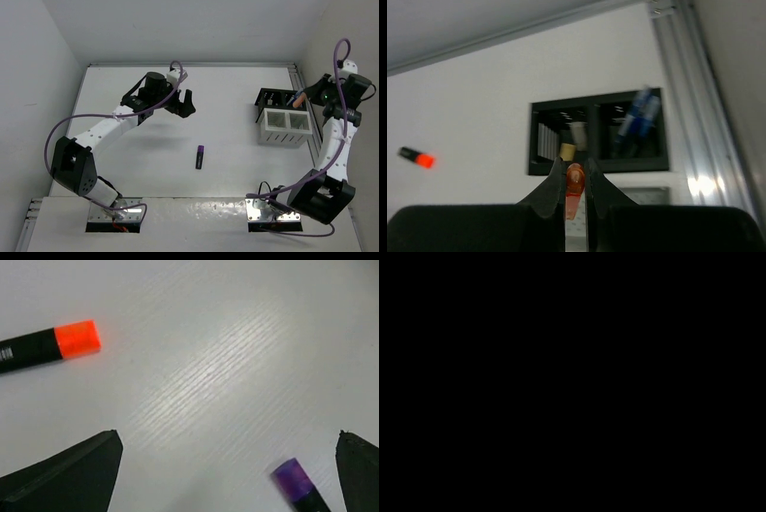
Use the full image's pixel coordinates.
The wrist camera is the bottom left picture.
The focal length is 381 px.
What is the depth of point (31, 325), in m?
0.321
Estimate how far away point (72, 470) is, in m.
0.109
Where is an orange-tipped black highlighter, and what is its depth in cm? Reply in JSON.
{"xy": [30, 351], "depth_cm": 30.5}
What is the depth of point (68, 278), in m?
0.335
